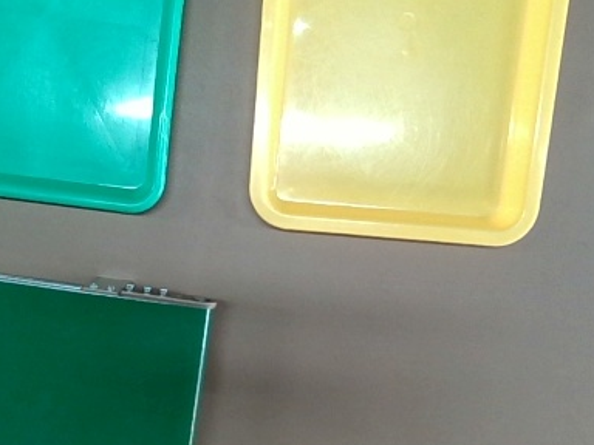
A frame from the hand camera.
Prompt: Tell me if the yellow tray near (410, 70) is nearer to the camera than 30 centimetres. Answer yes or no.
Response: no

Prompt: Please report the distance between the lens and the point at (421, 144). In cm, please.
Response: 57.7

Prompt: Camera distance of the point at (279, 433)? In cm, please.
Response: 58.5

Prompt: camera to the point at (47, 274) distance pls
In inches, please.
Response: 22.1

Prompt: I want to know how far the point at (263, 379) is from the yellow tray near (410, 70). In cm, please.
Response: 32.5

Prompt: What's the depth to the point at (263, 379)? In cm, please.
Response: 58.0

